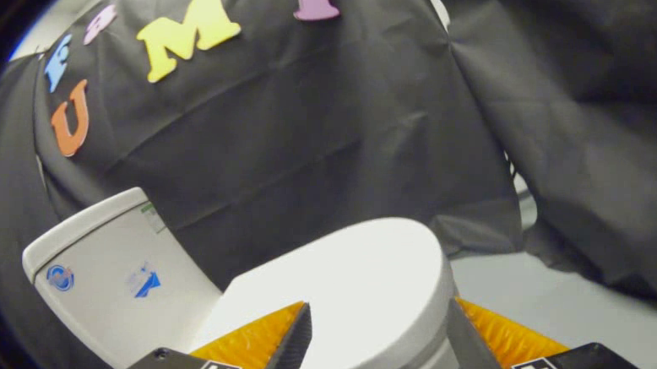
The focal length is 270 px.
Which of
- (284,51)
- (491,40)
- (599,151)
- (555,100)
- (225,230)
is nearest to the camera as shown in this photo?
(599,151)

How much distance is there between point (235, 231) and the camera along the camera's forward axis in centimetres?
105.9

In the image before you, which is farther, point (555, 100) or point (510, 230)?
point (510, 230)

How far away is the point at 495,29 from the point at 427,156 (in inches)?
24.14

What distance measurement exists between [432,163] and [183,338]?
3.305ft

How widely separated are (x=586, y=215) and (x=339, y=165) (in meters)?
0.836

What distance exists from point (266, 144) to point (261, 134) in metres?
0.047

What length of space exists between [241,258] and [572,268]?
123.4 centimetres

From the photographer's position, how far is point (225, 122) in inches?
36.36

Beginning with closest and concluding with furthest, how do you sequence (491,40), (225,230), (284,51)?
(491,40) → (284,51) → (225,230)

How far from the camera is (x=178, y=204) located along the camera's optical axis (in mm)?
986

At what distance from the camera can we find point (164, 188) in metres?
0.955

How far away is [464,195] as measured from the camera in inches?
38.87

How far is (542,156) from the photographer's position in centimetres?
50.2

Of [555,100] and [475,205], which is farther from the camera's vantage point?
[475,205]

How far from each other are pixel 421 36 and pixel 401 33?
0.075 meters

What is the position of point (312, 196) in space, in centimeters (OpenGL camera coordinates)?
(-6.5, -5.2, -105.8)

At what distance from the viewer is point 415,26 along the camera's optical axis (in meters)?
0.769

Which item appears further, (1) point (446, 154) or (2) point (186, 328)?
(1) point (446, 154)

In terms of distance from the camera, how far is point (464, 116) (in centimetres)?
84.6

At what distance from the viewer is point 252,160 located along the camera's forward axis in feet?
3.229

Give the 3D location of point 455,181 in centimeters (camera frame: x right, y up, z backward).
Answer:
(48.8, 1.5, -97.4)

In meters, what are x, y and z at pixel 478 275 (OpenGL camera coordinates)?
(0.496, -0.357, -0.771)
